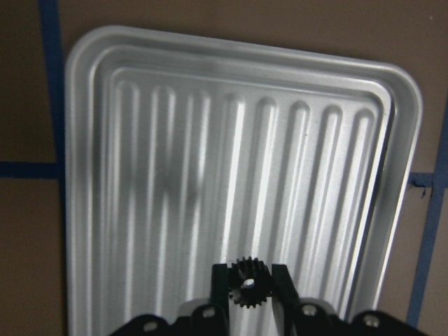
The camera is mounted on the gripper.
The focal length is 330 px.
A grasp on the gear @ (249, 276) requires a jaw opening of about 1.8 cm.
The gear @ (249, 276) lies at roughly 14.4 cm from the camera.
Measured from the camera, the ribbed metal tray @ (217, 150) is 20.8 cm away.
